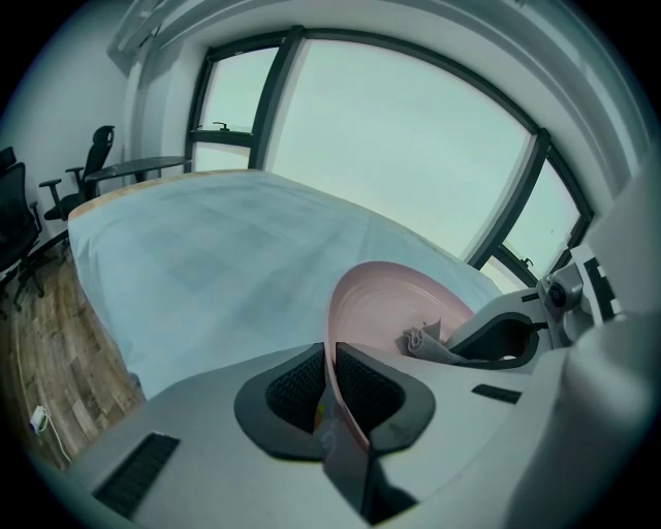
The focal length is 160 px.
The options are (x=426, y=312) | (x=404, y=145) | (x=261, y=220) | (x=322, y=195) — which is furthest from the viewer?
(x=404, y=145)

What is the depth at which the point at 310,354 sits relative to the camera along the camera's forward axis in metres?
0.090

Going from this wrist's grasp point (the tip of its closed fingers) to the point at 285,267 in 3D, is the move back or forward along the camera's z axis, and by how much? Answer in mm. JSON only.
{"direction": "forward", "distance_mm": 71}

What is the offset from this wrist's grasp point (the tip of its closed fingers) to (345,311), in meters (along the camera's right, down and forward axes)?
(0.006, -0.009, 0.037)

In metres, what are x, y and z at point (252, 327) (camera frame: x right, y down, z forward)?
(-0.061, 0.048, 0.110)

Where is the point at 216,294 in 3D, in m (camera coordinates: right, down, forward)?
(-0.100, 0.026, 0.117)

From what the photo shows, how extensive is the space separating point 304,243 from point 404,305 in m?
0.170

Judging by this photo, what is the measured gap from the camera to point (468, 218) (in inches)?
30.16

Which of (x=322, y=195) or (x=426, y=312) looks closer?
(x=426, y=312)

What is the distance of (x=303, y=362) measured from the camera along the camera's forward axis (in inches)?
3.18

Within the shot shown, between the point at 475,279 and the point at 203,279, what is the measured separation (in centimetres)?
74.5

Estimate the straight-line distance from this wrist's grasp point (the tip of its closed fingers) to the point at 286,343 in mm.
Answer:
43

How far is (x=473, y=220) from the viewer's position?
75.9cm

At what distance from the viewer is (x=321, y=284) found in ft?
0.586

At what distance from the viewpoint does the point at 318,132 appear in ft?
2.587

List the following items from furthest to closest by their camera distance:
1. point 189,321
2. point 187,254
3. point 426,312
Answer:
point 426,312, point 187,254, point 189,321

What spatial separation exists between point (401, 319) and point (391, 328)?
22 mm

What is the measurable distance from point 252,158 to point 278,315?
1.201 meters

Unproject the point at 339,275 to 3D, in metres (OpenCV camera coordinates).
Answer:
(0.011, 0.013, 0.205)

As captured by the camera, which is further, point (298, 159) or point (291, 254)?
point (298, 159)

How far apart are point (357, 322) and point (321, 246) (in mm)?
143

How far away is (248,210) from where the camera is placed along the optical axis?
0.271 meters

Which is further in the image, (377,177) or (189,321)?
(377,177)

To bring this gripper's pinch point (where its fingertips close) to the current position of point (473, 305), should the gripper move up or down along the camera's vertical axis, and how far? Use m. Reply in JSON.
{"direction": "down", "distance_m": 0.044}

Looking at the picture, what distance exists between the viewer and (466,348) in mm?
102

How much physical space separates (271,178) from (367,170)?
21.97 inches

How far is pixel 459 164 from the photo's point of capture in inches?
25.42
